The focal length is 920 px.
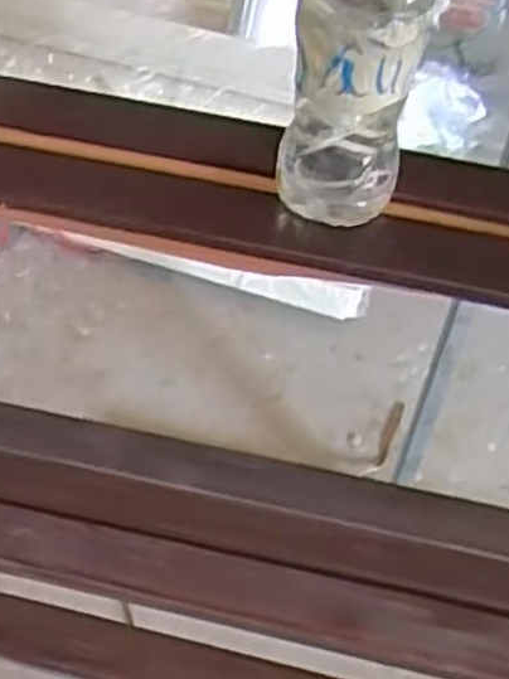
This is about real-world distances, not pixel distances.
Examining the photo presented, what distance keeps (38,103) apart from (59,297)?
1.164 metres

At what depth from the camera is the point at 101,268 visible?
1729 mm

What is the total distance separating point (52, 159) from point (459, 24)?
1.796 meters

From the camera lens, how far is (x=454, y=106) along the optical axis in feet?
6.153

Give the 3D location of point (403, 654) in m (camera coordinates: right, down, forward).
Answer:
(0.052, 0.110, 0.337)

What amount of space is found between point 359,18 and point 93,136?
0.675 feet

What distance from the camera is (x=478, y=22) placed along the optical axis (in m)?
2.119

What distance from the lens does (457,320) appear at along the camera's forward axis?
1.040 m

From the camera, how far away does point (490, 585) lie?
1.156 ft

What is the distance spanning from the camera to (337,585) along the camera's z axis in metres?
0.350

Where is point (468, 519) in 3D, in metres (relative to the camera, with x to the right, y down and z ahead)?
(0.084, 0.070, 0.373)

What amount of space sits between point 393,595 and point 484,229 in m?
0.222

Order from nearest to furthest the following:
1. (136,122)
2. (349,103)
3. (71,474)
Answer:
1. (71,474)
2. (349,103)
3. (136,122)

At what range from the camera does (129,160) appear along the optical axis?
518 mm

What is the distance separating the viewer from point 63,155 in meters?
0.521

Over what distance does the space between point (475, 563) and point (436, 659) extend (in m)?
0.041

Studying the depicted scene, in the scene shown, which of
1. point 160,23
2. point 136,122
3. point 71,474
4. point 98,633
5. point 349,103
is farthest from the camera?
point 160,23

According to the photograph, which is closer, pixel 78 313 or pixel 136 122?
pixel 136 122

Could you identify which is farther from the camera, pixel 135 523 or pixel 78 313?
pixel 78 313

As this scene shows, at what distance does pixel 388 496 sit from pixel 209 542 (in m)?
0.076

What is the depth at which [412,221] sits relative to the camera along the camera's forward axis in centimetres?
49.3

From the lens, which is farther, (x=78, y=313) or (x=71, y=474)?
(x=78, y=313)

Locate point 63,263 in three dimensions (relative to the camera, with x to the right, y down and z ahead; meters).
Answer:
(-0.361, -0.143, 1.728)
